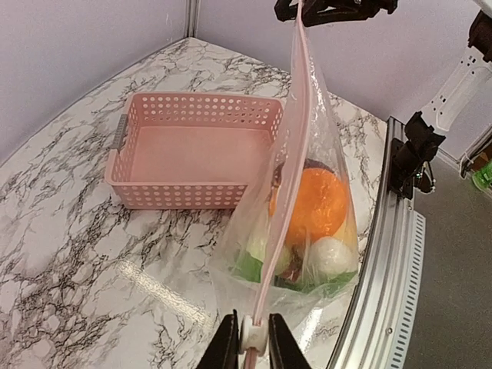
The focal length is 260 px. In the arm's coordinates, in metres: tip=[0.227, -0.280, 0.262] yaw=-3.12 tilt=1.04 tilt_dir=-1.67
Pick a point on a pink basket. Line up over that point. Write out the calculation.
Pink basket: pixel (192, 150)
Spot straight below the gripper: (253, 324)
Gap right in the image ≈ -0.062 m
Gap up in the image ≈ 0.320 m
Image right, in the arm's axes = (cos(yaw), sin(yaw)) = (cos(-3.12), sin(-3.12)) = (-1.000, -0.022)
Image up, in the arm's axes = (-sin(yaw), cos(yaw)) = (0.022, -1.000)
Move = gap right × image right + gap up × image up = -0.062 × (-1.000, -0.022) + 0.320 × (0.022, -1.000) = (0.069, -0.319) m
New position = tip + move = (0.227, -0.280) + (0.069, -0.319) = (0.296, -0.599) m
Distance to move = √(0.069² + (-0.319)²) = 0.326 m
Lined up before the move (within 0.02 m)? 0.326 ≥ 0.02, so no
